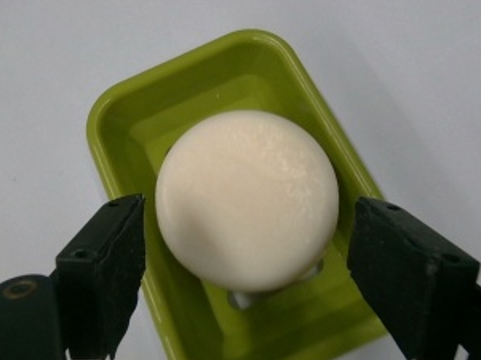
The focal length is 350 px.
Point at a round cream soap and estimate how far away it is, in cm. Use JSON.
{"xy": [246, 199], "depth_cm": 11.3}
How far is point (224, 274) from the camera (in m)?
0.112
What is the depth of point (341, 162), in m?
0.129
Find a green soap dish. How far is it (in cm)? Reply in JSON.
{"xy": [115, 127], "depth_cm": 15.0}
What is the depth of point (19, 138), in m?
0.186
